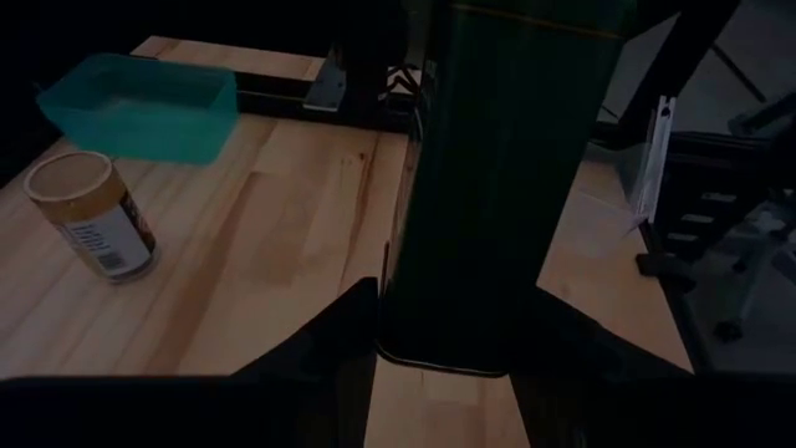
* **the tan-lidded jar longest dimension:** 11.9 centimeters
